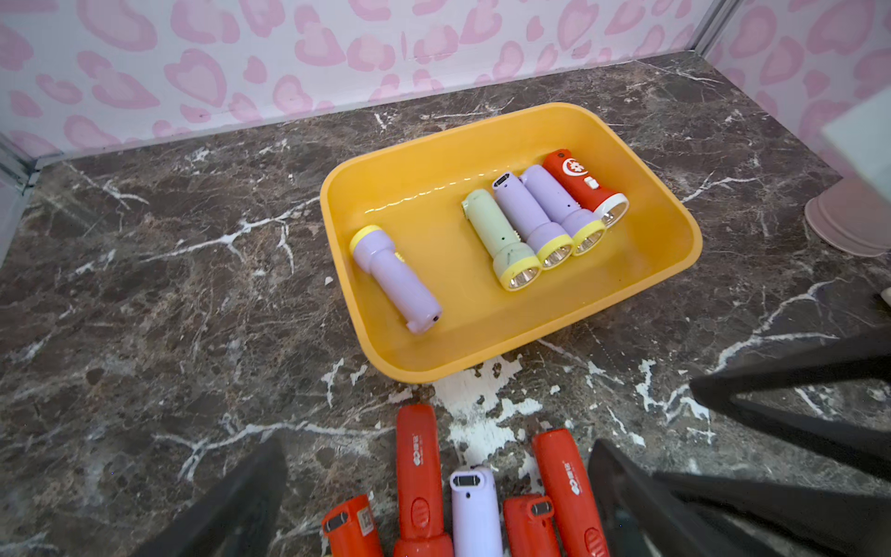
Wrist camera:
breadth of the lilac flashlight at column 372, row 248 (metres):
0.035
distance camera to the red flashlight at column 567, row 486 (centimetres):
23.9
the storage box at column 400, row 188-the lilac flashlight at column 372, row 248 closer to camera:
lilac flashlight
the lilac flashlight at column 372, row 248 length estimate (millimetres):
122
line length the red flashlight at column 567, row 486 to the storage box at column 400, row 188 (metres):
0.334
